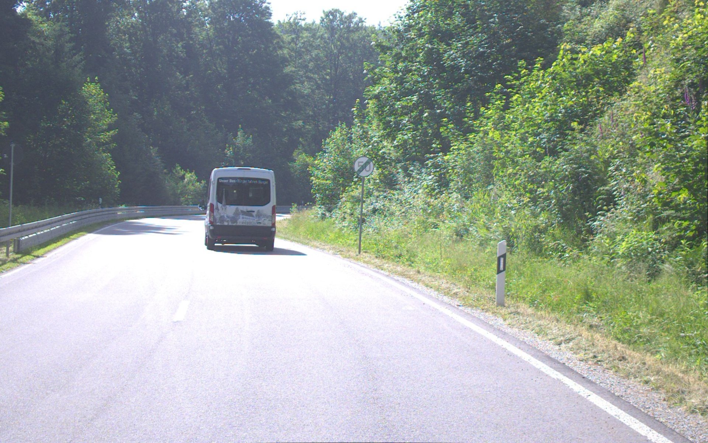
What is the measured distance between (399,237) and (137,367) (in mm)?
28778

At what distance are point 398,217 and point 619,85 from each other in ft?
54.4

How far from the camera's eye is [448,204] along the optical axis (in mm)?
39802

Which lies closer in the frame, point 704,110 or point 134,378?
point 134,378

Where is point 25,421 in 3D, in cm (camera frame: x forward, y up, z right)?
(879, -141, -227)

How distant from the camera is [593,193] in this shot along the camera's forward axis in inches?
1016

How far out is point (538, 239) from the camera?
25802 mm

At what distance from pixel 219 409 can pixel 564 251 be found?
54.7 ft

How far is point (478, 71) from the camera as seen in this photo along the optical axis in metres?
49.0

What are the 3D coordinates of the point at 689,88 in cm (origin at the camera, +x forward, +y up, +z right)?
(2296, 232, 613)

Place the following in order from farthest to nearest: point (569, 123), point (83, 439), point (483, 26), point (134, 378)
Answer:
point (483, 26)
point (569, 123)
point (134, 378)
point (83, 439)

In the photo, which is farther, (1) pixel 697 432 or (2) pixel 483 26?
(2) pixel 483 26

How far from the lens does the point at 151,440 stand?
8043 millimetres

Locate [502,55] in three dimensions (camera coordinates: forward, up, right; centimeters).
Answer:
(5241, 664, 625)

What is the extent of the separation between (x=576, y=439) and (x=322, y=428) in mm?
1687

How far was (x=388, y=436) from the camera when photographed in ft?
27.1

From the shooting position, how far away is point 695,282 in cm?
1756

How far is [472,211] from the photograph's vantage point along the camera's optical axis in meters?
36.4

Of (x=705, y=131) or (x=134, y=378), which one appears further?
(x=705, y=131)

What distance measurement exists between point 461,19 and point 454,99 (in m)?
4.68

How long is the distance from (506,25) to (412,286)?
81.2 ft

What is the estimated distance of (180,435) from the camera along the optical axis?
27.0 ft

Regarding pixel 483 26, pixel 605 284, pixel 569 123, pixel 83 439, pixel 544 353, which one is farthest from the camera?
pixel 483 26
